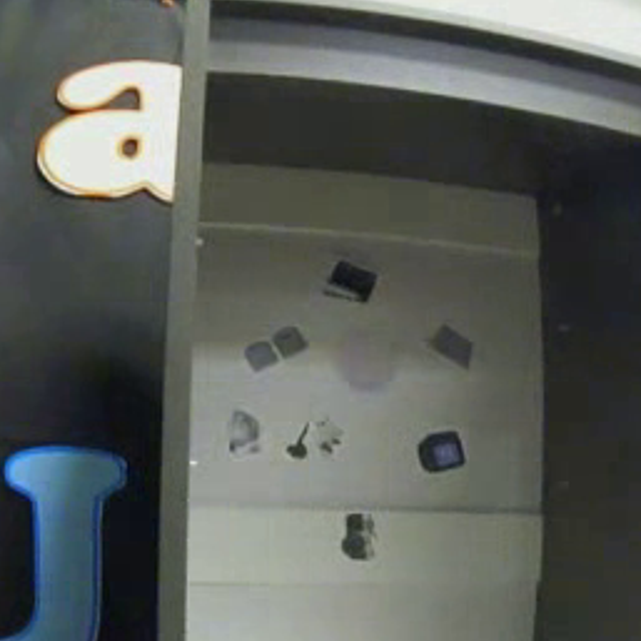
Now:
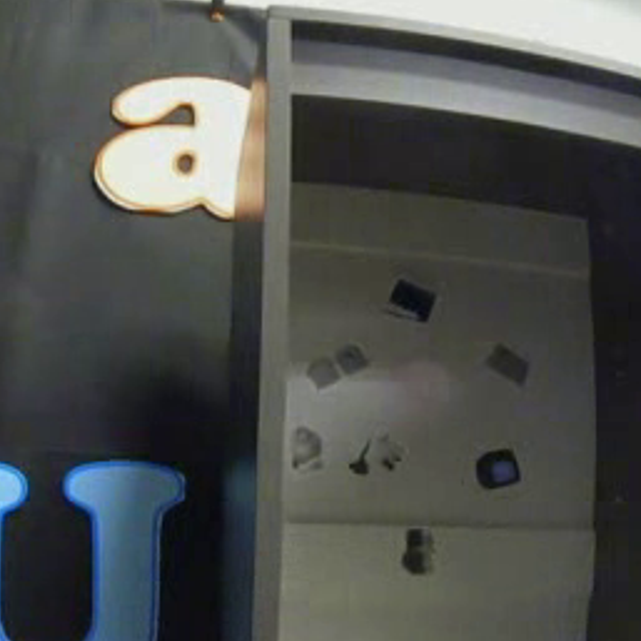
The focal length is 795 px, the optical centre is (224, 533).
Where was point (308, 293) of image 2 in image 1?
[247, 275]
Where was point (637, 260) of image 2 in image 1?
[585, 239]
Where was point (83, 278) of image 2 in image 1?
[26, 263]
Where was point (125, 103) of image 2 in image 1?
[71, 89]
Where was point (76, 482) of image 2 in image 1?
[16, 468]
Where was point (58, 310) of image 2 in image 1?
[1, 296]
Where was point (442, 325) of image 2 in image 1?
[384, 306]
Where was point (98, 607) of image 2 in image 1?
[40, 593]
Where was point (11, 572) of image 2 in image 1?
out of view
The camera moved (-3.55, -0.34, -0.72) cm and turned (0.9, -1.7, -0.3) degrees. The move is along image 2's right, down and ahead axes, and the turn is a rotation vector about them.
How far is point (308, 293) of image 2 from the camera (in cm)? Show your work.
In image 1: (247, 275)
Lens distortion: too large to triangulate
Depth ≈ 70.6 cm
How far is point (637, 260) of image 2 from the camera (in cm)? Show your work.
In image 1: (585, 239)
Lens distortion: too large to triangulate
Depth ≈ 62.6 cm
